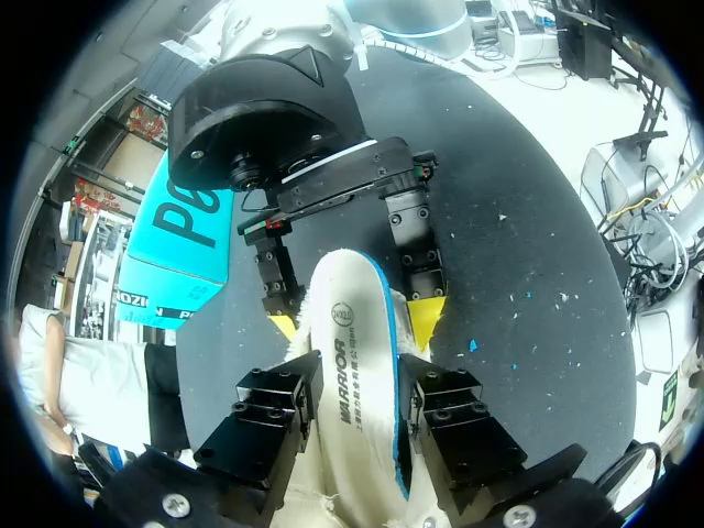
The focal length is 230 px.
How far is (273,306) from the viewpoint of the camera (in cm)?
14.7

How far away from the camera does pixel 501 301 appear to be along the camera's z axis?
12.5cm

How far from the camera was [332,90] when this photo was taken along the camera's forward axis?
7.9cm

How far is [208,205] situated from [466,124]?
14.03 inches

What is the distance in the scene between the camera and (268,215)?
140mm

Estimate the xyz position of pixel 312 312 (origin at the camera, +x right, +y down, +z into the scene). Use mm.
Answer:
(-30, 24, 136)

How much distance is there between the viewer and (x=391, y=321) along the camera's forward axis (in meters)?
0.11

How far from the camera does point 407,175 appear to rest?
0.09 metres

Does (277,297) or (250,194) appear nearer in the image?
(277,297)

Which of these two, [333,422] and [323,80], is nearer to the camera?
[323,80]

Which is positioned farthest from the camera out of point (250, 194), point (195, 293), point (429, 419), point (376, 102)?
point (250, 194)

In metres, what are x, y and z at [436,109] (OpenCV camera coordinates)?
(0.074, -0.166, 0.184)

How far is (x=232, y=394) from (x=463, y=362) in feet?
0.89

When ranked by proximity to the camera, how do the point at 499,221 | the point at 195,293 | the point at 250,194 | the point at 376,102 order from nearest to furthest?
the point at 499,221 → the point at 376,102 → the point at 195,293 → the point at 250,194

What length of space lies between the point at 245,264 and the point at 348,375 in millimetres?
219

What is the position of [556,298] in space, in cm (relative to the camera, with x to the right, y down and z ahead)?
(12.0, 1.6, 10.6)

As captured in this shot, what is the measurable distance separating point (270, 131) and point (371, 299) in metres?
0.09

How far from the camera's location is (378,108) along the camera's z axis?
0.22m

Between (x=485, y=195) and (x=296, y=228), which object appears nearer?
(x=485, y=195)

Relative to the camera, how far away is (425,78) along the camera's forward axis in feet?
0.67

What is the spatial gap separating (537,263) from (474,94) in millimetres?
186

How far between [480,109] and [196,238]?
1.212ft

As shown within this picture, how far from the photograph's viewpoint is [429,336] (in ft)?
0.38
